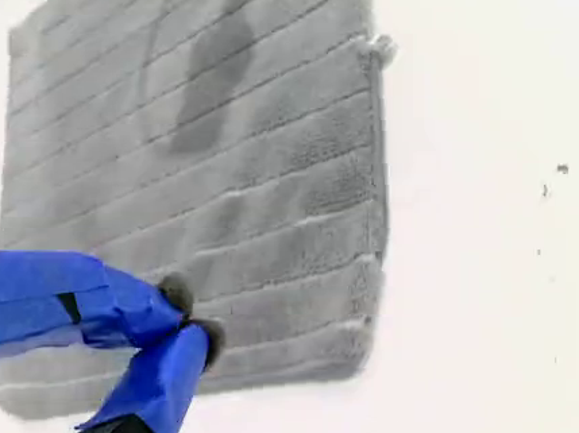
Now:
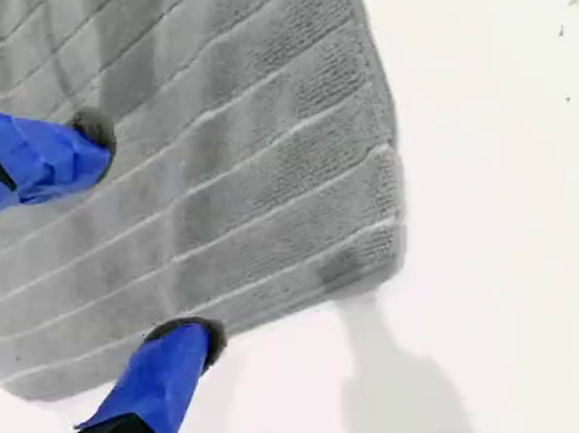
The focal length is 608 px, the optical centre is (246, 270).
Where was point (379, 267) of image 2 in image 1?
[338, 363]
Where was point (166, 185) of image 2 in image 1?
[181, 246]
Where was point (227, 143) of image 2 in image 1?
[240, 221]
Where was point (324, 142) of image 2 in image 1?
[321, 240]
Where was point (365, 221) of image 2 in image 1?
[336, 318]
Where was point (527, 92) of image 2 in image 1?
[497, 237]
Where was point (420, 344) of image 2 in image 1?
out of view
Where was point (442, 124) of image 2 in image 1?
[421, 248]
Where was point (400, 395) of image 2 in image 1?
out of view
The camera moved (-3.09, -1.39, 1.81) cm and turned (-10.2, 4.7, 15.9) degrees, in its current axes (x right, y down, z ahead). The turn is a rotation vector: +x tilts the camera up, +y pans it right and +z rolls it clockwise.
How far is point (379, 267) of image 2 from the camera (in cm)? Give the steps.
In image 1: (338, 363)
Lens distortion: small
Without the rotation = (338, 363) rotated by (10.2, -4.7, -15.9) degrees = (294, 234)
Disparity in x = 294 - 379 = -85 px
Pixels from centre = 294 - 246 = 48 px
Depth = (focal length * move right - pixels from centre * move ahead) / disparity = (608 * (-3.09) - 48 * 1.81) / (-85) = (-1878.72 - 86.88) / (-85) = -1965.6 / (-85) = 23.1 cm
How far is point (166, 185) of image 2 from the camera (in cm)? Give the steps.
In image 1: (181, 246)
Lens distortion: small
Without the rotation = (181, 246) rotated by (10.2, -4.7, -15.9) degrees = (109, 163)
Disparity in x = 109 - 166 = -57 px
Pixels from centre = 109 - 246 = -137 px
Depth = (focal length * move right - pixels from centre * move ahead) / disparity = (608 * (-3.09) - (-137) * 1.81) / (-57) = (-1878.72 - (-247.97)) / (-57) = -1630.75 / (-57) = 28.6 cm
